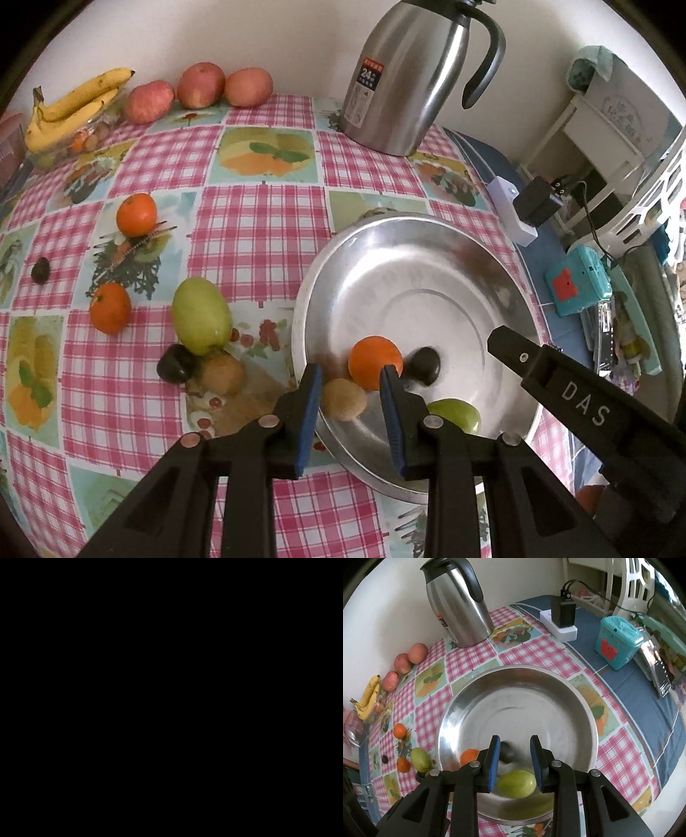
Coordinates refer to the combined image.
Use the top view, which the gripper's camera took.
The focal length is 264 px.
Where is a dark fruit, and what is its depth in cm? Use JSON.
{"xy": [424, 365], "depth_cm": 18.8}
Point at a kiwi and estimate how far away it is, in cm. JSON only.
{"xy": [343, 399], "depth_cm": 14.7}
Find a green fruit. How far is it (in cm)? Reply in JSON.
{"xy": [458, 414], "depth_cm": 15.7}
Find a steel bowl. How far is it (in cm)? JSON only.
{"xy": [429, 223], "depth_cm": 22.5}
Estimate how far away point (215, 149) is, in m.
0.234
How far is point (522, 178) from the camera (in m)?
0.457
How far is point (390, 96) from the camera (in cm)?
23.8
